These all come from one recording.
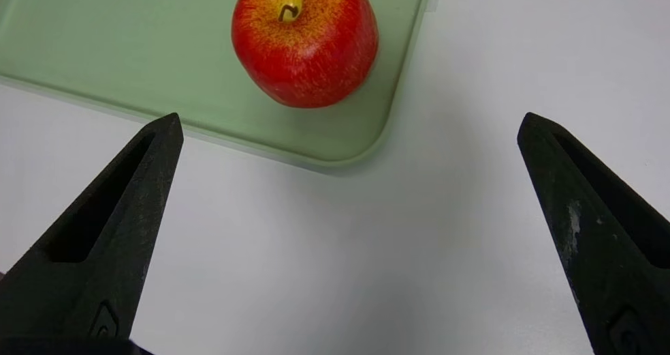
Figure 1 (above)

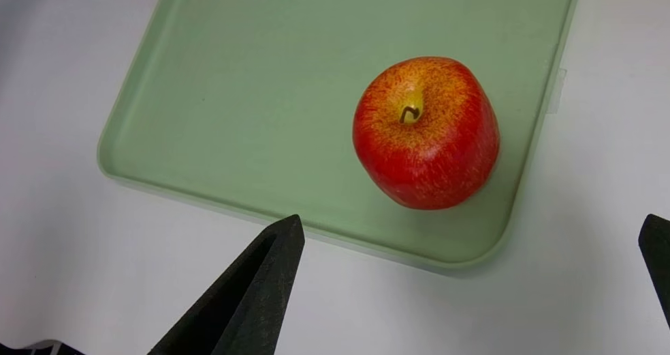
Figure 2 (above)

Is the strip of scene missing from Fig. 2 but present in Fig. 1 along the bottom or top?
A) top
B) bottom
B)
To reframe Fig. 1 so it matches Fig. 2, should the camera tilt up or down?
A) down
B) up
B)
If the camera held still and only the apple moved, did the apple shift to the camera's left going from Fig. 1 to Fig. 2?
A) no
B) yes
A)
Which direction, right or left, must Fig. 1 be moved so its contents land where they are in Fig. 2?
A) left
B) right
B)
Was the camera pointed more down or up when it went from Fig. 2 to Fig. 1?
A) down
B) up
A)
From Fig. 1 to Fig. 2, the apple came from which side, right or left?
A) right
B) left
B)
